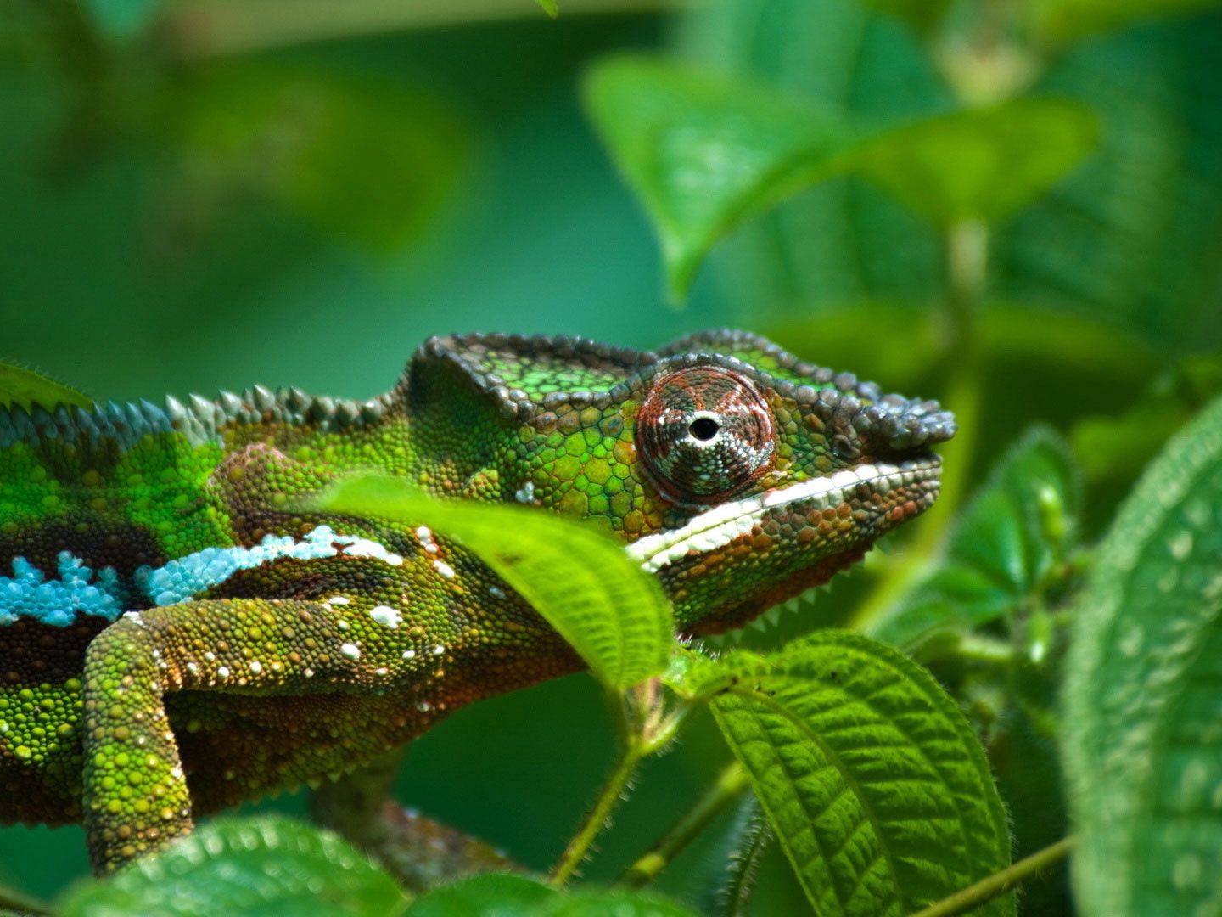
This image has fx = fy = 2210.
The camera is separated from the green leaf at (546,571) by 9.1 in.
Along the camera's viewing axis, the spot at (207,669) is 10.8 in out.
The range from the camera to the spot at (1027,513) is 12.3 in.
